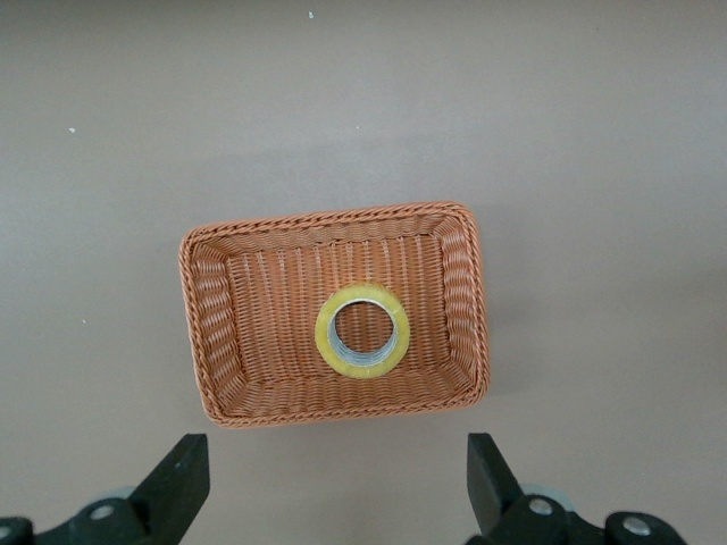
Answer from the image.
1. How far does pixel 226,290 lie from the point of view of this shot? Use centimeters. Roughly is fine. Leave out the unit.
56
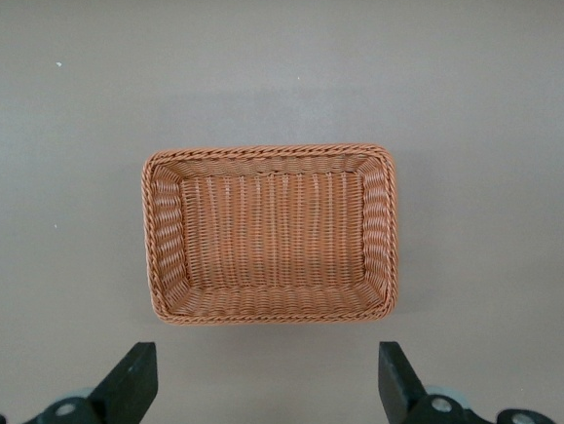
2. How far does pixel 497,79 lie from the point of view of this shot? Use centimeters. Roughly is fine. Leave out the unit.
54
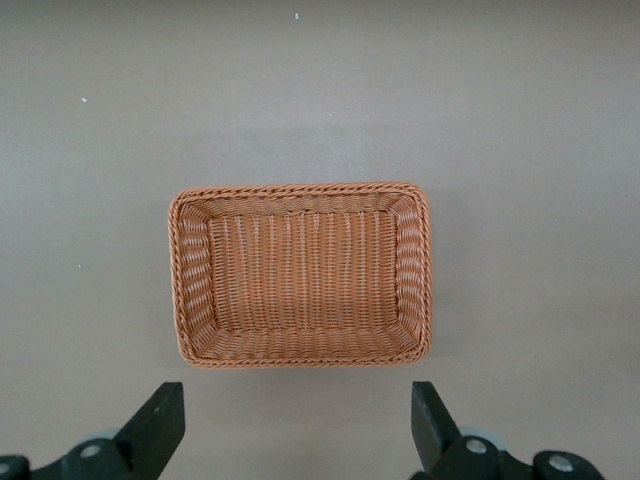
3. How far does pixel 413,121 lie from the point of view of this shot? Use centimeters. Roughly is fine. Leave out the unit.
55
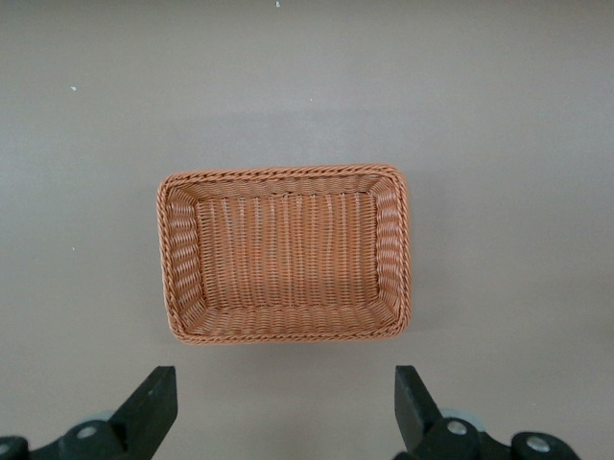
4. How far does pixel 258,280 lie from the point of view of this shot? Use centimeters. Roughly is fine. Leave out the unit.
57
